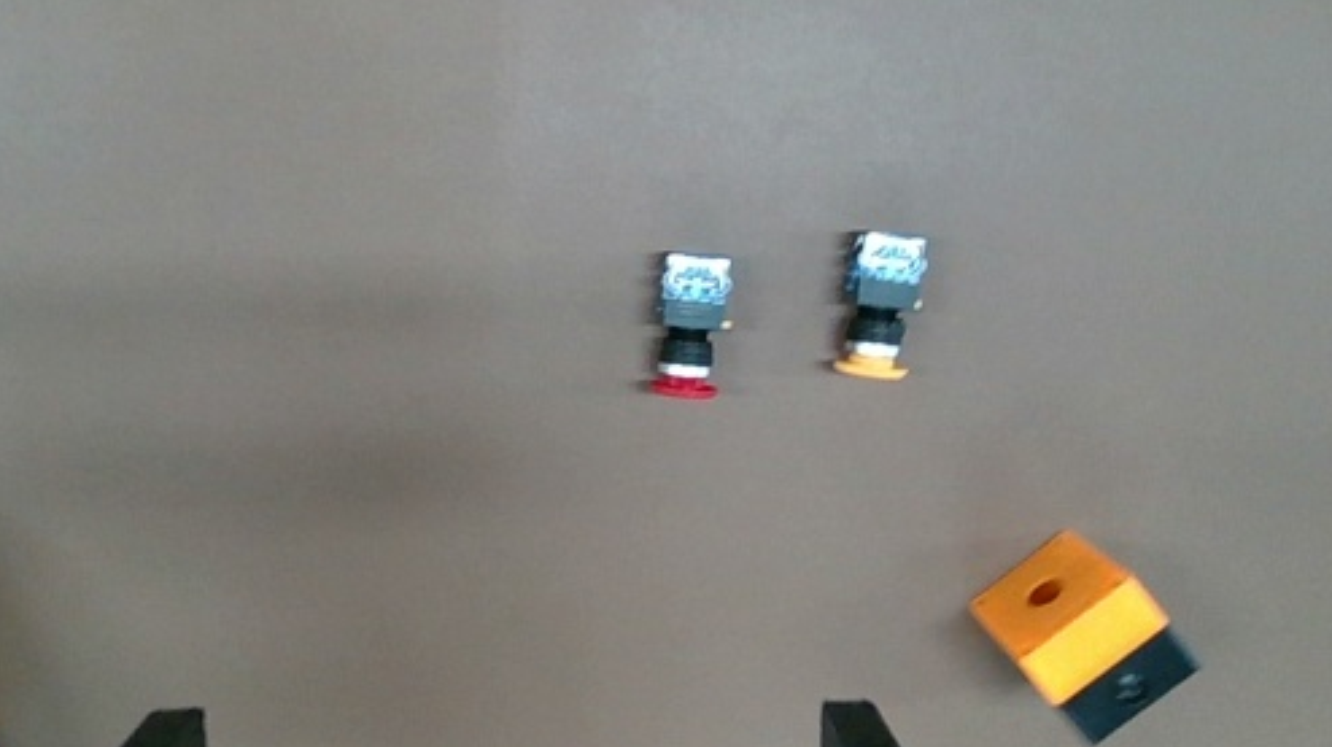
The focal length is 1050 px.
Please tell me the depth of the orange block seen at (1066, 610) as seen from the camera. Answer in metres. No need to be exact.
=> 0.54 metres
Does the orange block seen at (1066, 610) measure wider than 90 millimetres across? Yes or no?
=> no
